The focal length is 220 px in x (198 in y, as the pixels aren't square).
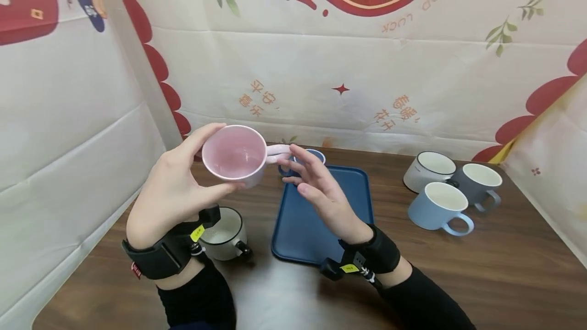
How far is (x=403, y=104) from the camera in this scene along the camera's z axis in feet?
1.850

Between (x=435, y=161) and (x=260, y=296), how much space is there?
50.9 cm

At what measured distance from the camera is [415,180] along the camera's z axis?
548mm

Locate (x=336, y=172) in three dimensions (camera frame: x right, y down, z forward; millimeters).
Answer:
(142, 22, 594)

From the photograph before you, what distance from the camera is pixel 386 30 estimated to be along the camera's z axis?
1.452ft

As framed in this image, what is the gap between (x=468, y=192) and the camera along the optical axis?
1.658 feet

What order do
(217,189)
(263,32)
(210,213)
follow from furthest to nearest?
(263,32) → (210,213) → (217,189)

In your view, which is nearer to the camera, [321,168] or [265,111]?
[321,168]

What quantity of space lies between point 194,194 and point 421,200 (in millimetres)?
467

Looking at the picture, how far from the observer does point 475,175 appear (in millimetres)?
509

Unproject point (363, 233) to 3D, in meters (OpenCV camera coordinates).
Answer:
(0.105, 0.101, 0.289)

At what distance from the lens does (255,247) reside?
46.1 cm

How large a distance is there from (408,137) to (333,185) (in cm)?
48.3

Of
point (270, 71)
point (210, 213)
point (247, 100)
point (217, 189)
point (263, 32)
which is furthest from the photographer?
point (247, 100)

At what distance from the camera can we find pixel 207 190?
250mm

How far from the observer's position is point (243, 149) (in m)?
0.323

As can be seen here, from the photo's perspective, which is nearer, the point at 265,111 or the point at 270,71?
the point at 270,71

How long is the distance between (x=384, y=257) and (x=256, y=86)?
0.504m

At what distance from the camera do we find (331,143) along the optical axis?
0.700m

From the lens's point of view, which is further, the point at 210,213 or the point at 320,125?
the point at 320,125

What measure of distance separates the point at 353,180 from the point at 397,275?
31.7 centimetres

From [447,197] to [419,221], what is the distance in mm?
87

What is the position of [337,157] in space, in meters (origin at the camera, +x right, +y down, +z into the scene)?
(0.162, -0.025, 0.665)
